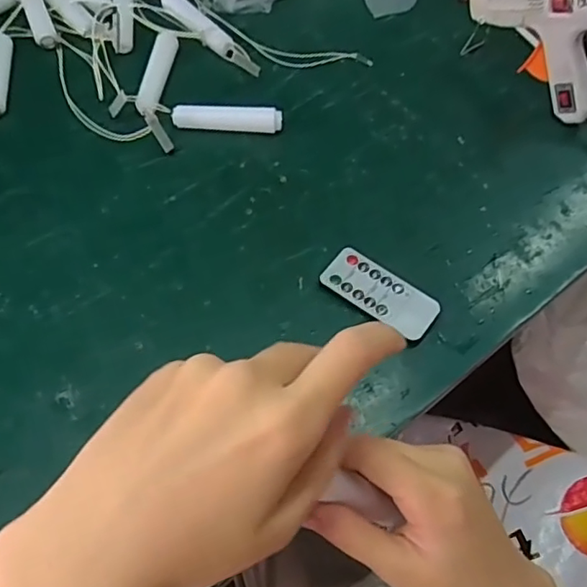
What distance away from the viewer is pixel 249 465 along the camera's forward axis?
179 millimetres

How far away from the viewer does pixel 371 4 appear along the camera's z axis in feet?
1.977

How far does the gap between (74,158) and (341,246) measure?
23.2 cm

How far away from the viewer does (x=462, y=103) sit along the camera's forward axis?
0.539 metres

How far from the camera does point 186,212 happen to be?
0.457m

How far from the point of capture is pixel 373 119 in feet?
1.696

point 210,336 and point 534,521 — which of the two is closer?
point 210,336

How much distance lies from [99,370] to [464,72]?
43.1 centimetres

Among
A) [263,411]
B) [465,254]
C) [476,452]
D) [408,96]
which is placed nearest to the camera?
[263,411]

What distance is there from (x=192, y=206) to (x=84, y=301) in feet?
0.365

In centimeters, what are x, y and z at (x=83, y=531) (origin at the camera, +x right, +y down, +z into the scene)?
(-6.4, 7.3, 17.3)

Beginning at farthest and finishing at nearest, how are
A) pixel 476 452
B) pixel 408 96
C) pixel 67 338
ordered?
pixel 476 452
pixel 408 96
pixel 67 338

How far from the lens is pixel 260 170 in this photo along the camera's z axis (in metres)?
0.479

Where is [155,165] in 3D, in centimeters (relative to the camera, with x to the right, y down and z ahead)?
(-11.2, -10.3, 47.8)

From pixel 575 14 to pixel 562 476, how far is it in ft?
1.484

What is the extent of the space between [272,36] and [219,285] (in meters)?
0.279

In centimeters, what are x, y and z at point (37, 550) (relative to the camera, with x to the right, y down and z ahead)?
(-7.7, 7.8, 17.1)

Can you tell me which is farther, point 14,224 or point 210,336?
point 14,224

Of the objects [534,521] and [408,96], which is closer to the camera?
[408,96]

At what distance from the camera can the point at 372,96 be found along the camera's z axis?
0.533 meters

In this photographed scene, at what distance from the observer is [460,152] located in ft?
1.646

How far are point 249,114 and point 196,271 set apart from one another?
152 millimetres

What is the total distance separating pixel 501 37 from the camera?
0.583 m
